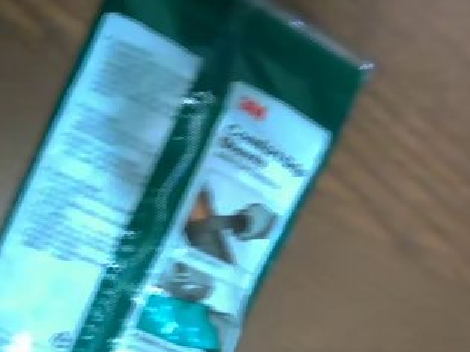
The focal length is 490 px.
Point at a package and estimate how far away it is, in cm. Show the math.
Location: (212, 88)
Opposite edges: (8, 218), (243, 325)
Apparent size = sqrt((243 - 8)**2 + (325 - 218)**2) = 258 px
Physical size ~ 13.0 cm
Depth = focal length * physical size / apparent size = 490 * 13.0 / 258 = 24.7 cm
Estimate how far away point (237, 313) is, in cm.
25.2
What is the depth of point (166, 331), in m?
0.240
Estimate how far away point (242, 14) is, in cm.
24.4
